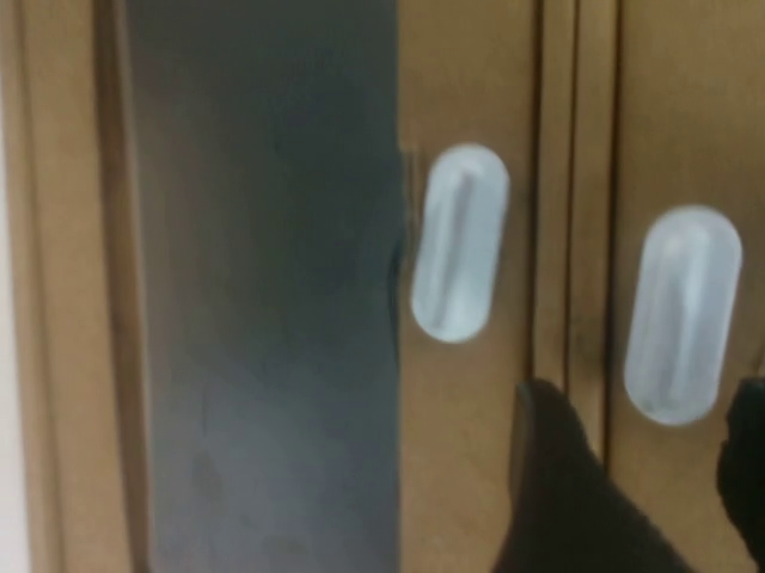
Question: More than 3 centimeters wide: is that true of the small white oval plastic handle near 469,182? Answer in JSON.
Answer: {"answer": false}

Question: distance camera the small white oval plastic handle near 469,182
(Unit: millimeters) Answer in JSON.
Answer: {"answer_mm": 131}

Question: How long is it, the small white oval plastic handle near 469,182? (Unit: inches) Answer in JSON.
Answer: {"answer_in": 1.5}

